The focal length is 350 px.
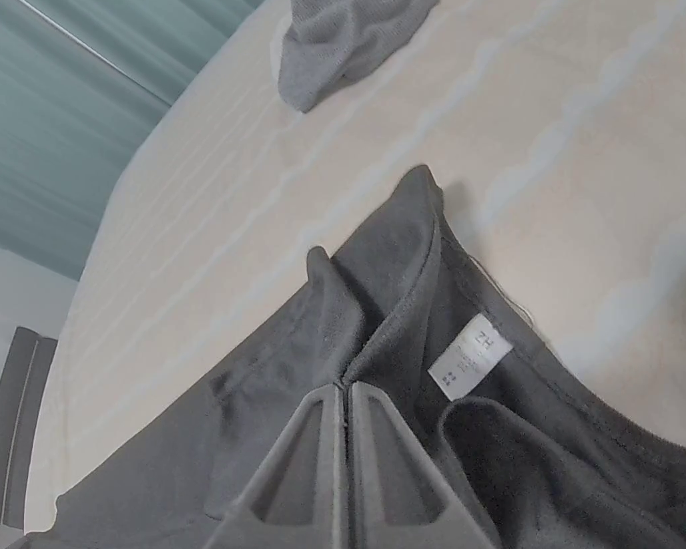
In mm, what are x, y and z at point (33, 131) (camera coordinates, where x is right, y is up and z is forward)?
(-1545, 640, 1244)

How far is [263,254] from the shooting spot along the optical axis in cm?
26.9

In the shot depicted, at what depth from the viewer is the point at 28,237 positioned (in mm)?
1699

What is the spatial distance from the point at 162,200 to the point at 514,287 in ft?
1.92

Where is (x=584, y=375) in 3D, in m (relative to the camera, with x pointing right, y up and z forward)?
(0.086, -0.039, 0.109)

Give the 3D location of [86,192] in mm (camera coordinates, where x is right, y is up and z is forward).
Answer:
(-1415, 403, 1586)

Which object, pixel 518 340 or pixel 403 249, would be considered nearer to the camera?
pixel 518 340

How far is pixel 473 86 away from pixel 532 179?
81 mm

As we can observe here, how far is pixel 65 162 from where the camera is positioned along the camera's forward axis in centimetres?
142.0

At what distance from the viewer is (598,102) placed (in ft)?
0.42

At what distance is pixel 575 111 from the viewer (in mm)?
135

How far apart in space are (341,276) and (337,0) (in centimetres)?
24.7

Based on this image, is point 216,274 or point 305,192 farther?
point 216,274

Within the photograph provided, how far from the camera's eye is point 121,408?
35.2cm

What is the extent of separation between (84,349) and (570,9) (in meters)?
0.82

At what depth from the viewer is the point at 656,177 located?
0.343 ft

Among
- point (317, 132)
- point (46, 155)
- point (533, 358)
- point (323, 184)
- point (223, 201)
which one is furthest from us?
point (46, 155)

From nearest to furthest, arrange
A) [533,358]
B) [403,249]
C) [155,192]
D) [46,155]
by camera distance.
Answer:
[533,358] < [403,249] < [155,192] < [46,155]

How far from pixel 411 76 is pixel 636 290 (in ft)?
0.67

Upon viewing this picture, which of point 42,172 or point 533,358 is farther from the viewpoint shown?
point 42,172

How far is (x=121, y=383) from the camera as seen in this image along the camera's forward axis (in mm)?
380

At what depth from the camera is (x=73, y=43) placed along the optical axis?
1014 mm

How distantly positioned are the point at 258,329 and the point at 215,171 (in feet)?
0.92
